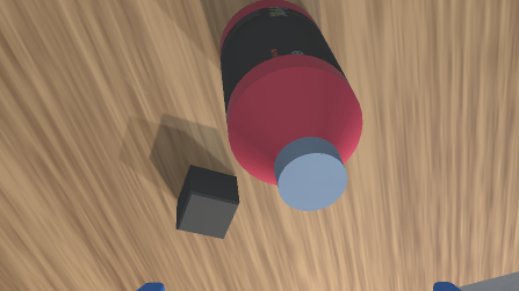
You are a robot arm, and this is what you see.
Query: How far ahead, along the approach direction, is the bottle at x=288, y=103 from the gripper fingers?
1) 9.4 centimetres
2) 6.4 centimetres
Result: 1) 9.4 centimetres
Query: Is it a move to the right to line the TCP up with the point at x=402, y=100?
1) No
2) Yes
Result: 2) Yes
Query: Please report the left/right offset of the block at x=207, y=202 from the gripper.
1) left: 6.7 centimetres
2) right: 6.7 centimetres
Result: 1) left: 6.7 centimetres
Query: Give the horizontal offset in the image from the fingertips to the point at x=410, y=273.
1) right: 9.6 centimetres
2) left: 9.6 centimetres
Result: 1) right: 9.6 centimetres
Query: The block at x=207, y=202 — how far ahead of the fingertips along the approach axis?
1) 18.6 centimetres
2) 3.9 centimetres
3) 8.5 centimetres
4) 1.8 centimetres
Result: 1) 18.6 centimetres
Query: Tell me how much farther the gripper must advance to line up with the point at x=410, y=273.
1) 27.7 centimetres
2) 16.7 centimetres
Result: 1) 27.7 centimetres
